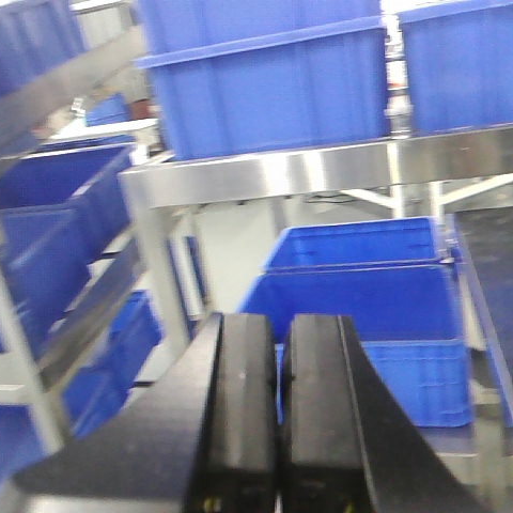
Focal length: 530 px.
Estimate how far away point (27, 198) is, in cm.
148.0
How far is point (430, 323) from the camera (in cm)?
118.7
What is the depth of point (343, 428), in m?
0.08
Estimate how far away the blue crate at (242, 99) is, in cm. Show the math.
Physical size ≈ 32.2 cm
Edge pixels: (163, 114), (384, 75)
Size in the image = √((384 - 163)² + (114 - 75)²) = 224 px
Distance = focal length × physical size / size in the image = 530 × 32.2 / 224 = 76.2 cm
